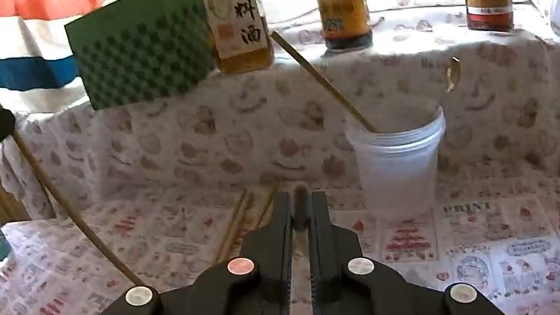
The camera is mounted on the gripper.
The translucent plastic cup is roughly 3.0 in across.
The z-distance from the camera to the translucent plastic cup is 10.9 in.
